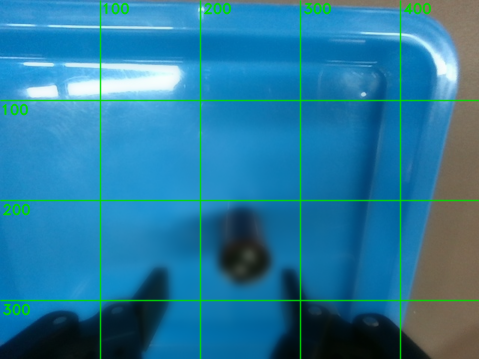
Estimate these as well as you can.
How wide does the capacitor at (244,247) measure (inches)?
1.0 inches
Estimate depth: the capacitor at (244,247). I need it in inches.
6.1 inches
